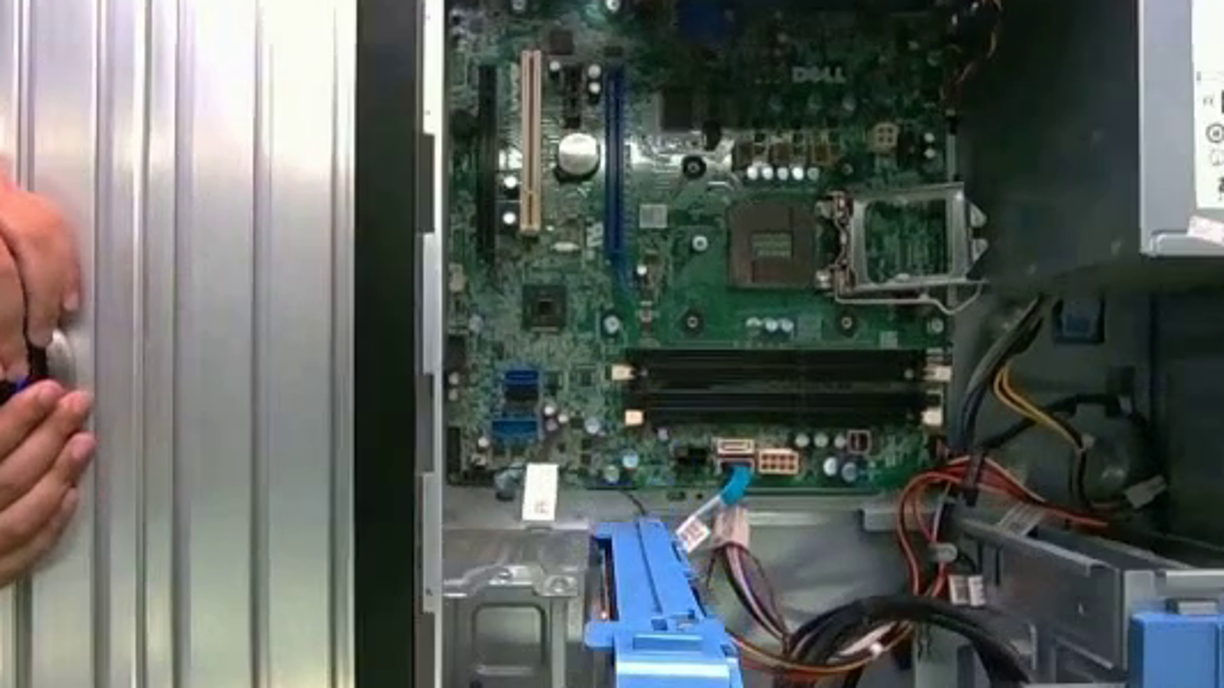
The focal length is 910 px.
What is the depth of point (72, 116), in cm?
45.3
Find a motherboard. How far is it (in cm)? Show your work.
Location: (712, 242)
Endpoints: (706, 481), (714, 44)
Size in pixels = √((714 − 706)² + (481 − 44)²) = 437 px
Physical size ≈ 21.3 cm
Depth = focal length × physical size ÷ size in pixels = 910 × 21.3 ÷ 437 = 44.4 cm
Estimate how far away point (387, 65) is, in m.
0.28
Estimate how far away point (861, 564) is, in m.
0.46
